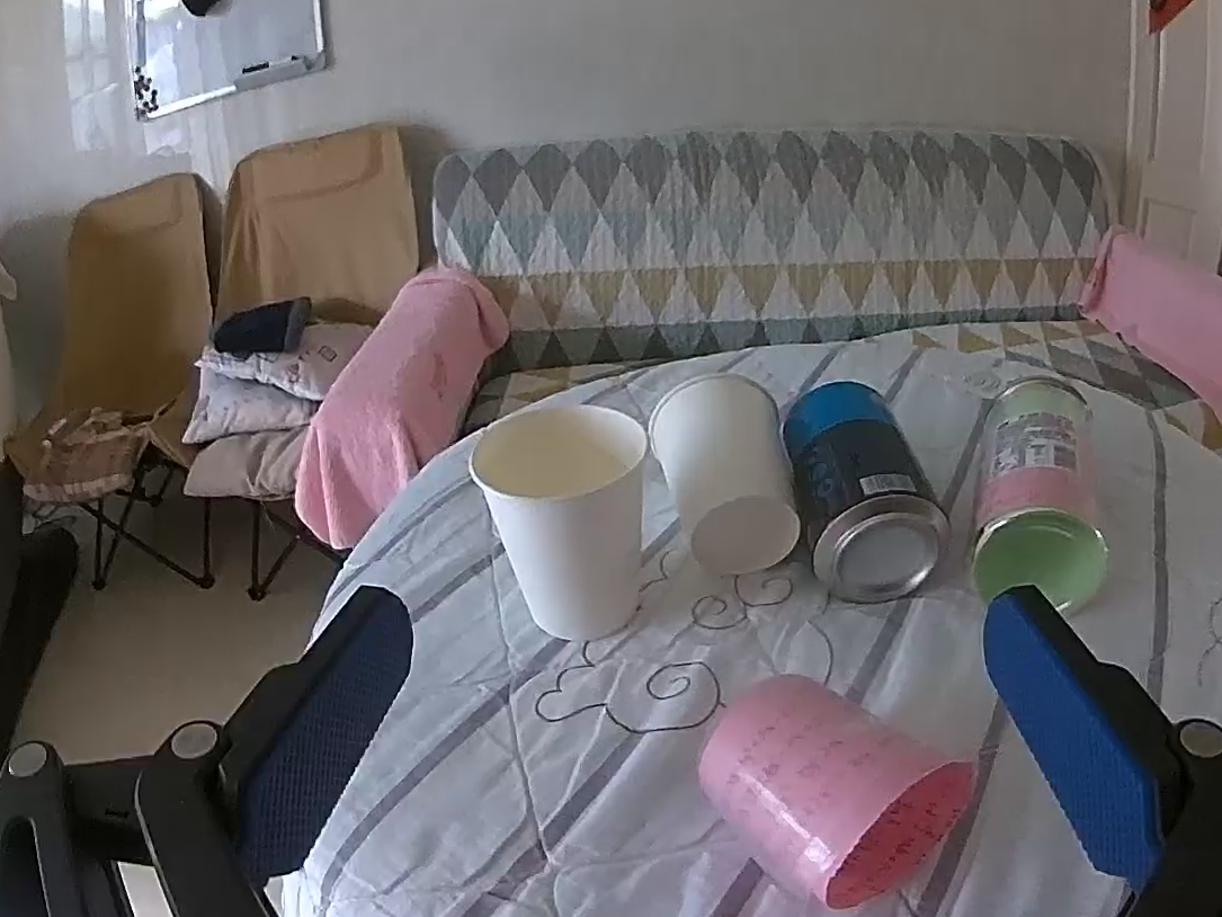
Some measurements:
Q1. In image coordinates where y increases downward, which object has the bigger y value: the pink cup at x=836, y=801 or the white paper cup at x=554, y=475? Format: JSON
A1. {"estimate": "the pink cup"}

Q2. If objects are stored in an array ordered by image column, with index 0 at the left, which gets index 0: the green-and-pink can at x=1036, y=491 or the white paper cup at x=554, y=475? Format: JSON
A2. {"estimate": "the white paper cup"}

Q3. Looking from the camera, should the label 'the white paper cup at x=554, y=475 is on the right of the pink cup at x=836, y=801' be rejected? Format: JSON
A3. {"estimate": "yes"}

Q4. Counting the pink cup at x=836, y=801 and the green-and-pink can at x=1036, y=491, how many lie further left in the image than the green-and-pink can at x=1036, y=491: none or one? Format: JSON
A4. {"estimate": "one"}

Q5. Pulled directly away from the camera, would the green-and-pink can at x=1036, y=491 lead the way ahead of the pink cup at x=836, y=801? Format: JSON
A5. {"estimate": "yes"}

